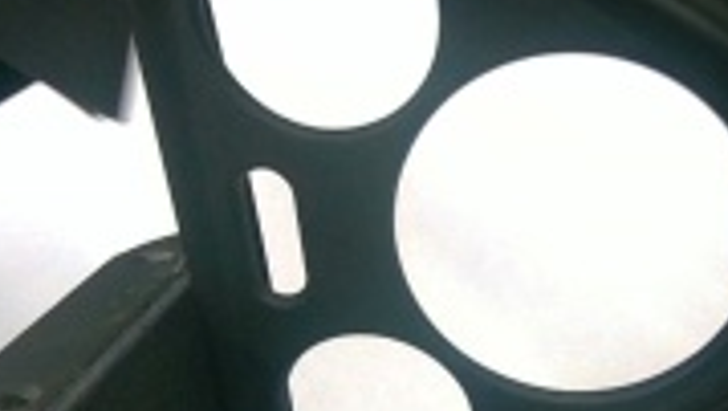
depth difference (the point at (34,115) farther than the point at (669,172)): 16.7 cm.
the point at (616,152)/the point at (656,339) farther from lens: The point at (616,152).
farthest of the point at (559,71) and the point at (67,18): The point at (559,71).
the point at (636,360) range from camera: 24.9 cm.
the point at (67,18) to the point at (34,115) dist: 33.5 cm.
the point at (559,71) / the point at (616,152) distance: 5.6 cm.
